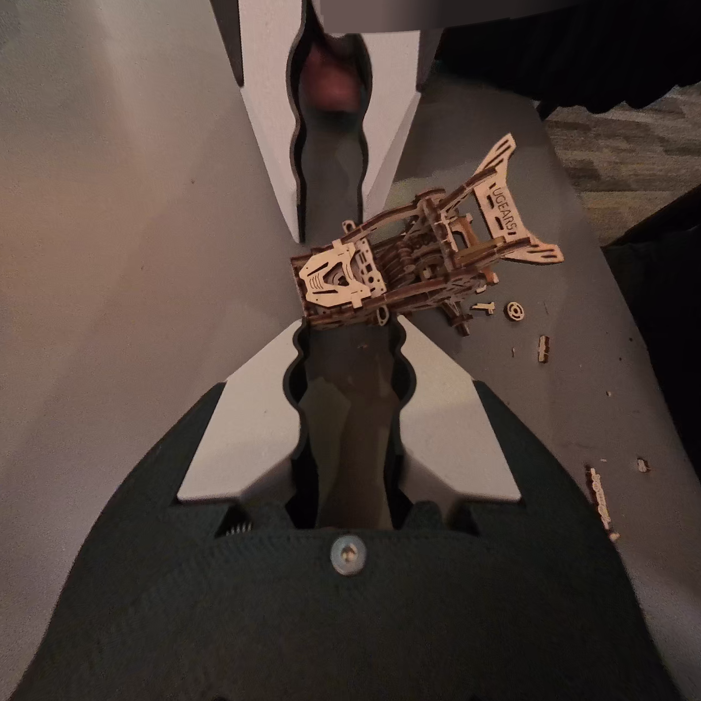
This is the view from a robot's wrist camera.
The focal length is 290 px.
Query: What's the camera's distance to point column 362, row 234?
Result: 14.0 cm
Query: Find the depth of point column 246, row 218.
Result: 16.3 cm
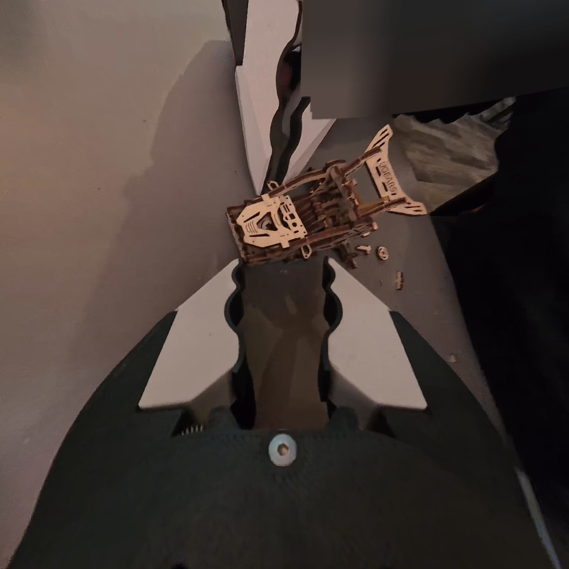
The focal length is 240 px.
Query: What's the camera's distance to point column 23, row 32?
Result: 12.8 cm
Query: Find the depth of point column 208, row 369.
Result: 7.0 cm
